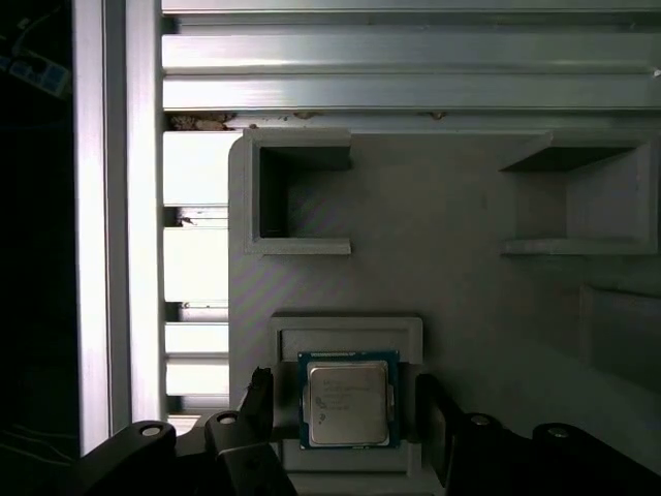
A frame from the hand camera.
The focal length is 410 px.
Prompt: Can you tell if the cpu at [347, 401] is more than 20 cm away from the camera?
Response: No.

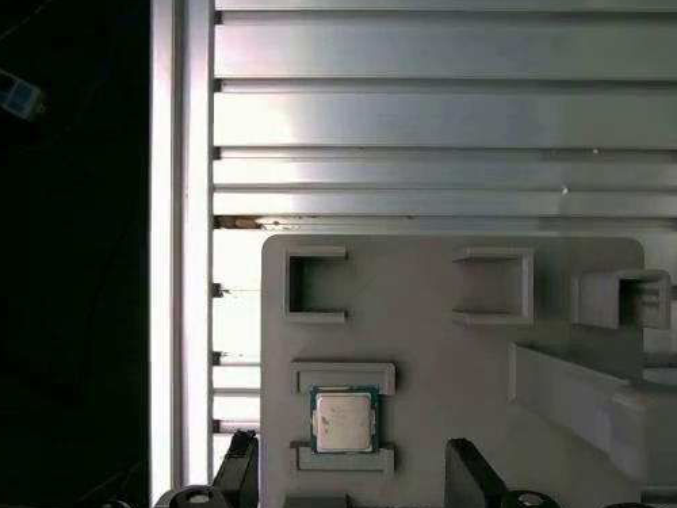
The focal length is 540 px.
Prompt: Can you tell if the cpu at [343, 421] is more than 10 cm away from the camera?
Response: Yes.

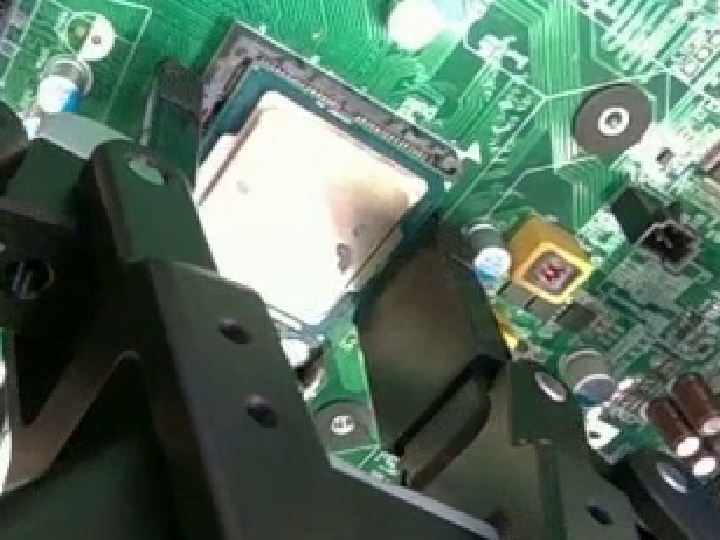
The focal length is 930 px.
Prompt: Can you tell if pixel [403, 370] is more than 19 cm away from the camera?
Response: No.

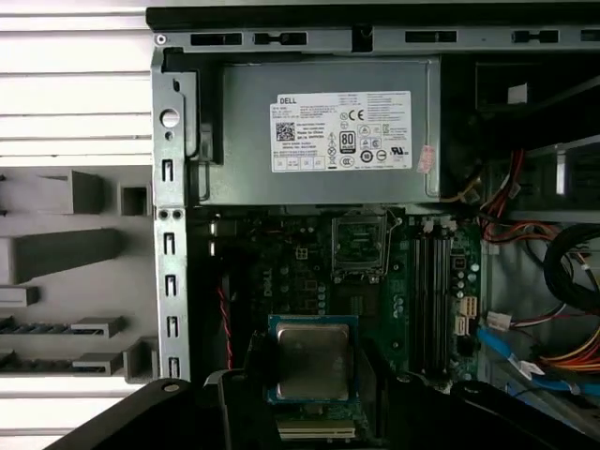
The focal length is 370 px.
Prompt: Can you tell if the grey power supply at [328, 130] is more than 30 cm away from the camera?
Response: No.

